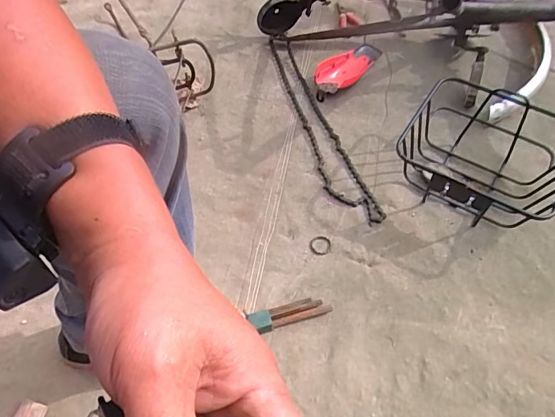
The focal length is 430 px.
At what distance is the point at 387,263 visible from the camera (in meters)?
0.723

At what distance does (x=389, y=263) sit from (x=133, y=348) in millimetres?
610

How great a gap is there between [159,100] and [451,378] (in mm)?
557

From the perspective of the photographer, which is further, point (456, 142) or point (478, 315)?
point (456, 142)

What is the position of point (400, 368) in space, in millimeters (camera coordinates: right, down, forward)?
(181, 235, 638)

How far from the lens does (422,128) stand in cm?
80.4

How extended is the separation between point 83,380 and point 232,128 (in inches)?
20.87

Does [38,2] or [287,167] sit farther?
[287,167]

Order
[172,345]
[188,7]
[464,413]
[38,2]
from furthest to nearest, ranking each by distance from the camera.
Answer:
[188,7] > [464,413] > [38,2] > [172,345]

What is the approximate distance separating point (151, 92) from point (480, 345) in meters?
0.591

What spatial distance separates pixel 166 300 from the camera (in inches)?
7.10

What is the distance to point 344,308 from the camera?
0.687 metres

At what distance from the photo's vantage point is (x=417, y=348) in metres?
0.651

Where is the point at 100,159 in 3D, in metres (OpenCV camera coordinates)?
(-0.089, -0.025, 0.219)

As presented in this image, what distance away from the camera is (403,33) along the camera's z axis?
934mm

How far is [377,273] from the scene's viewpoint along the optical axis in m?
0.716

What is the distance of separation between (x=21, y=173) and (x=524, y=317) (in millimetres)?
711

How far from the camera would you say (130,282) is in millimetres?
185

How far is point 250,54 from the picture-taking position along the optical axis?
101.4 cm

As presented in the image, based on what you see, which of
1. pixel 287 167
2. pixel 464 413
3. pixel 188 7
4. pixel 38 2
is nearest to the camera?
pixel 38 2

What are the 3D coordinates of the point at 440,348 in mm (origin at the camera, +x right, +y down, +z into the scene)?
(243, 209, 648)

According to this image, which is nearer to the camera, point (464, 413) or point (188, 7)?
point (464, 413)

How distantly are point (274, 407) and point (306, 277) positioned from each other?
54.2 centimetres
